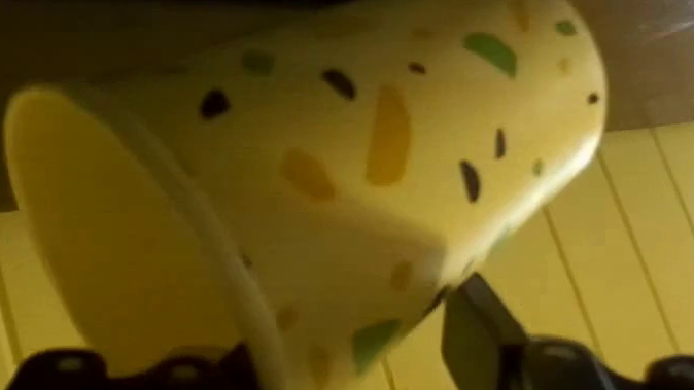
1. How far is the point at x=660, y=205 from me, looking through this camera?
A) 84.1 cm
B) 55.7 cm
B
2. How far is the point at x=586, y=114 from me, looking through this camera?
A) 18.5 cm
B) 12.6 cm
A
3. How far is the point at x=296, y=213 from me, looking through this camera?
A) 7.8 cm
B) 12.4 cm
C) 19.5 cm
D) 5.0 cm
B
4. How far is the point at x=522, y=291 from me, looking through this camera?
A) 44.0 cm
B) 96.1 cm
A
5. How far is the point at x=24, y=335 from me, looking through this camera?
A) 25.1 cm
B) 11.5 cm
A
